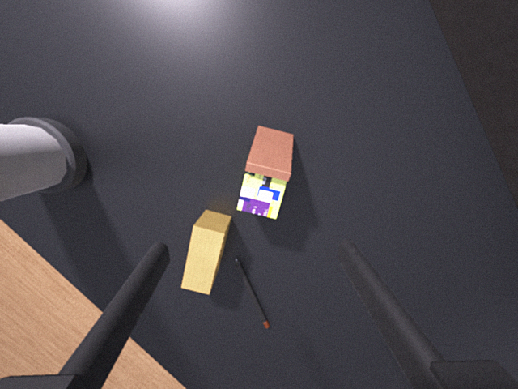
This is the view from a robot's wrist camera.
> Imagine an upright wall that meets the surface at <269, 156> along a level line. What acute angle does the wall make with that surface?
28°
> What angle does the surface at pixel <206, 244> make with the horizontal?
0°
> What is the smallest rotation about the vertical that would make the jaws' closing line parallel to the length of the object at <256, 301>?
69°
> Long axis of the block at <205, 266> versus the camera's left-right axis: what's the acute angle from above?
75°
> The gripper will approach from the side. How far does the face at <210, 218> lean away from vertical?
0°
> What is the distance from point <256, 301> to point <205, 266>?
11.5 cm
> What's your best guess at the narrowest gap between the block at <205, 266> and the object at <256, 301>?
2.0 cm
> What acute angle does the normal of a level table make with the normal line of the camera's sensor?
17°
